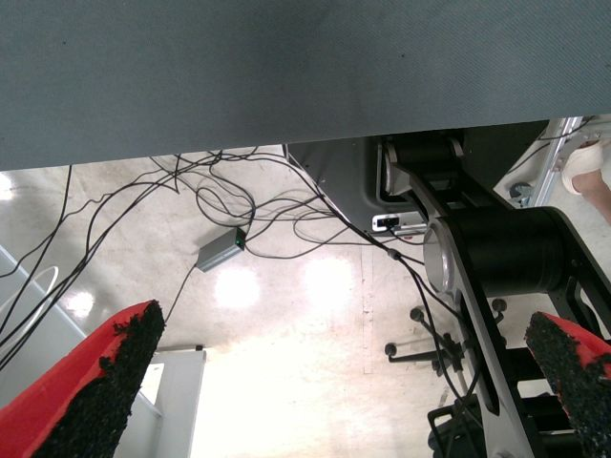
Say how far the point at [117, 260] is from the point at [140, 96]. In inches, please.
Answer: 60.1
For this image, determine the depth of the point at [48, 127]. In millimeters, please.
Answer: 191
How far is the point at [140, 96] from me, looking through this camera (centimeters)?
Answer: 18.3
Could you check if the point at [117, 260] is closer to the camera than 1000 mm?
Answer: No.
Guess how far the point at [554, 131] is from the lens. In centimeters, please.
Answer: 115.7
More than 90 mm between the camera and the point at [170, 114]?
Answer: Yes.
